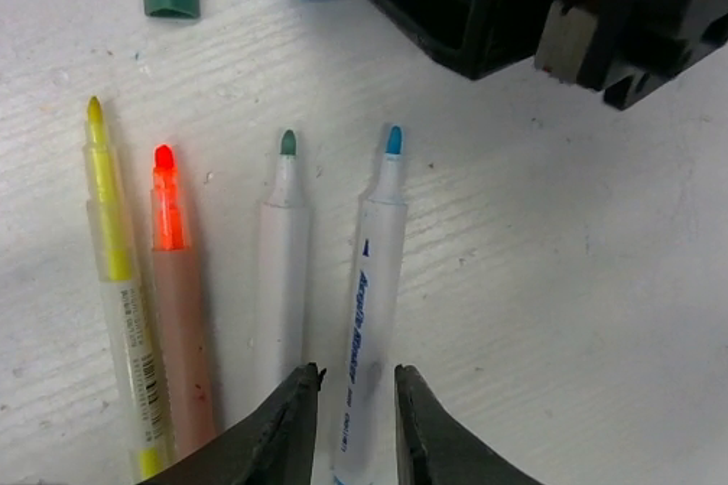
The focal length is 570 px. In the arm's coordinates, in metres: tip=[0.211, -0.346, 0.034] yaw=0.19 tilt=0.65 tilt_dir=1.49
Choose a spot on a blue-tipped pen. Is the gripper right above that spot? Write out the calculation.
Blue-tipped pen: pixel (369, 293)
Where the gripper would land: (353, 353)
Error right in the picture ≈ 0.004 m
Error up in the picture ≈ 0.017 m
Picture right, in the arm's axes = (cos(yaw), sin(yaw)) = (cos(0.19), sin(0.19)) = (0.982, 0.189)
Picture up, in the arm's axes = (-sin(yaw), cos(yaw)) = (-0.189, 0.982)
Move = error right × picture right + error up × picture up = 0.004 × (0.982, 0.189) + 0.017 × (-0.189, 0.982) = (0.001, 0.017) m
Target = tip + move = (0.211, -0.346) + (0.001, 0.017) = (0.212, -0.329) m
Length of the move = √(0.001² + 0.017²) = 0.017 m
Lined up (within 0.02 m)? 0.017 < 0.02, so yes
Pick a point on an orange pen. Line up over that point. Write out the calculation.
Orange pen: pixel (178, 293)
Where the gripper would land: (353, 353)
Error right in the picture ≈ -0.047 m
Error up in the picture ≈ 0.021 m
Picture right, in the arm's axes = (cos(yaw), sin(yaw)) = (cos(0.19), sin(0.19)) = (0.982, 0.189)
Picture up, in the arm's axes = (-sin(yaw), cos(yaw)) = (-0.189, 0.982)
Move = error right × picture right + error up × picture up = -0.047 × (0.982, 0.189) + 0.021 × (-0.189, 0.982) = (-0.050, 0.012) m
Target = tip + move = (0.211, -0.346) + (-0.050, 0.012) = (0.161, -0.334) m
Length of the move = √((-0.050)² + 0.012²) = 0.051 m
Lined up already (within 0.02 m)? 0.051 ≥ 0.02, so no
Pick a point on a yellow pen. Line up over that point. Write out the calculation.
Yellow pen: pixel (116, 280)
Where the gripper would land: (353, 353)
Error right in the picture ≈ -0.062 m
Error up in the picture ≈ 0.025 m
Picture right, in the arm's axes = (cos(yaw), sin(yaw)) = (cos(0.19), sin(0.19)) = (0.982, 0.189)
Picture up, in the arm's axes = (-sin(yaw), cos(yaw)) = (-0.189, 0.982)
Move = error right × picture right + error up × picture up = -0.062 × (0.982, 0.189) + 0.025 × (-0.189, 0.982) = (-0.066, 0.013) m
Target = tip + move = (0.211, -0.346) + (-0.066, 0.013) = (0.145, -0.333) m
Length of the move = √((-0.066)² + 0.013²) = 0.067 m
Lined up already (within 0.02 m)? 0.067 ≥ 0.02, so no
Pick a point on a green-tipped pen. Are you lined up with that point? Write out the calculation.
Green-tipped pen: pixel (282, 266)
Where the gripper would land: (353, 353)
Error right in the picture ≈ -0.019 m
Error up in the picture ≈ 0.026 m
Picture right, in the arm's axes = (cos(yaw), sin(yaw)) = (cos(0.19), sin(0.19)) = (0.982, 0.189)
Picture up, in the arm's axes = (-sin(yaw), cos(yaw)) = (-0.189, 0.982)
Move = error right × picture right + error up × picture up = -0.019 × (0.982, 0.189) + 0.026 × (-0.189, 0.982) = (-0.024, 0.022) m
Target = tip + move = (0.211, -0.346) + (-0.024, 0.022) = (0.187, -0.324) m
Length of the move = √((-0.024)² + 0.022²) = 0.033 m
Lined up (within 0.02 m)? 0.033 ≥ 0.02, so no
